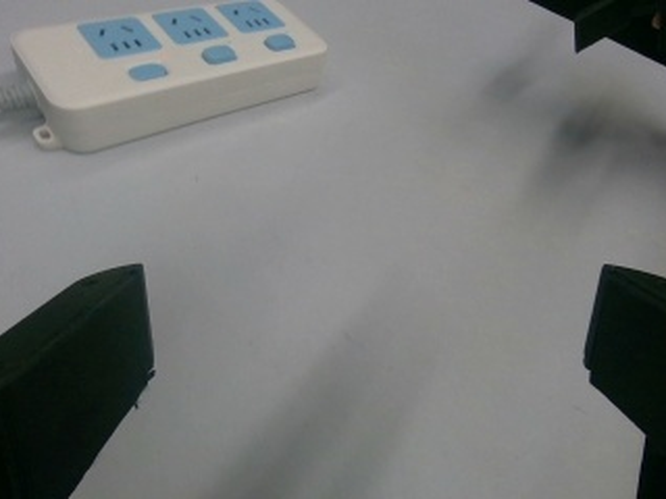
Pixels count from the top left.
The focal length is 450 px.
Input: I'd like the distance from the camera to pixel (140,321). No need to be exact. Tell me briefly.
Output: 81 millimeters or so.
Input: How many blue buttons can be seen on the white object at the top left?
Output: There are three blue buttons.
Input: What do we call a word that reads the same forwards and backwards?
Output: A word that reads the same both ways is called a palindrome.
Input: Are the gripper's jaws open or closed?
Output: Open
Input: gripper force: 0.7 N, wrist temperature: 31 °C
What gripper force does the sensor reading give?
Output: 0.7 N
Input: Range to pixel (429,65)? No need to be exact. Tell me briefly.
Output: 358 millimeters.
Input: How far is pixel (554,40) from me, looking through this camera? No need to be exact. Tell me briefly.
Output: Close to 441 millimeters.
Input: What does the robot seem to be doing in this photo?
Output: Reaching over a table with its gripper
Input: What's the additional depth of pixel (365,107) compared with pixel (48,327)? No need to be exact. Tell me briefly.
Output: 242 millimeters behind.
